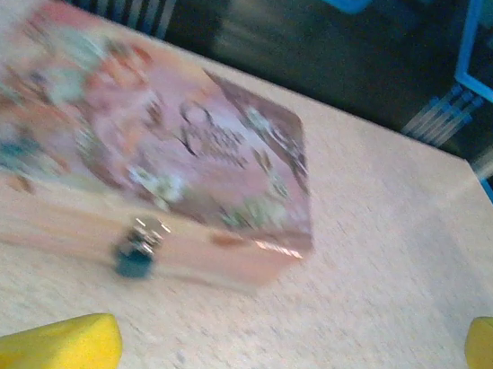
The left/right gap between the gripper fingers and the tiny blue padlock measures 9.9 centimetres to the left.
